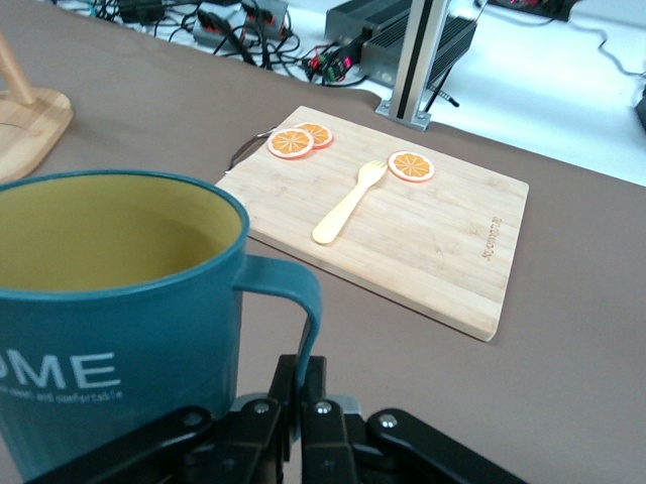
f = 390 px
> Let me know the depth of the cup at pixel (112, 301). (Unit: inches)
3.3 inches
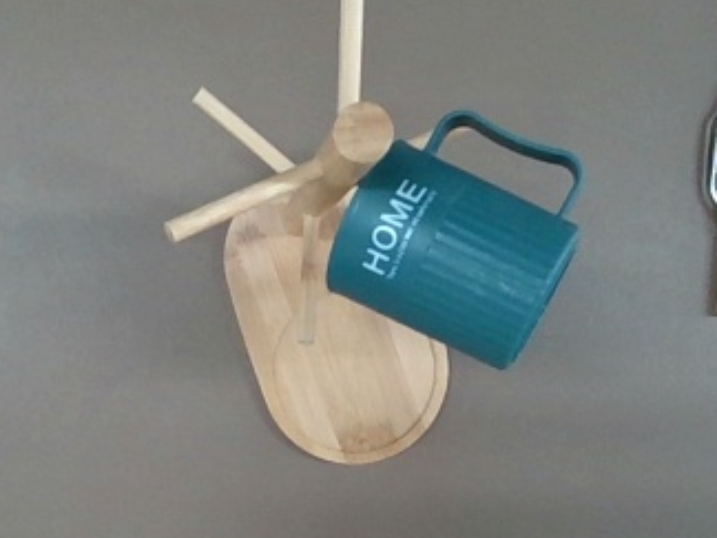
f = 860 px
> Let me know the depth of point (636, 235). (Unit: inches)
26.7 inches
